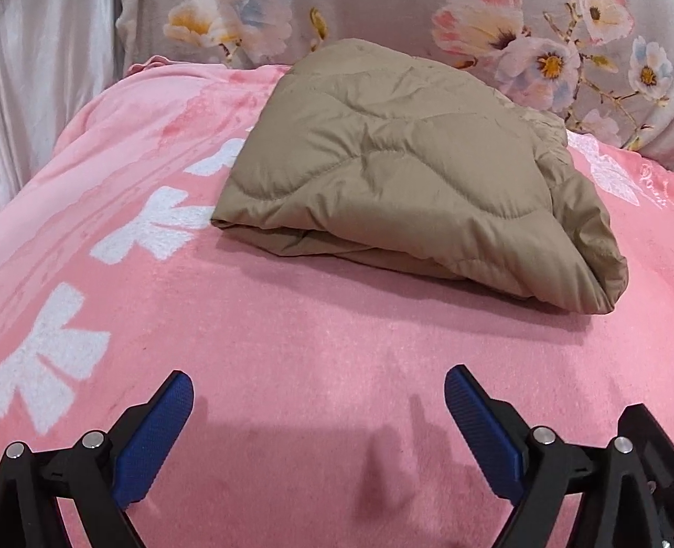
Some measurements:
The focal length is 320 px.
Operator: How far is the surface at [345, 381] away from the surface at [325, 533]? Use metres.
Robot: approx 0.075 metres
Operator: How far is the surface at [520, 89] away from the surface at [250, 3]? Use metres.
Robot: approx 0.579 metres
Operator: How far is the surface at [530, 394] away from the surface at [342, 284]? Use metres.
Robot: approx 0.132 metres
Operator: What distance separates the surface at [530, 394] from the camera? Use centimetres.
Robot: The depth is 14.3 centimetres.
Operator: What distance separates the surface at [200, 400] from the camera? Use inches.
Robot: 5.4 inches, roughly.
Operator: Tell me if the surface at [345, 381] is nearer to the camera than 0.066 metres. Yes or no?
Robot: no
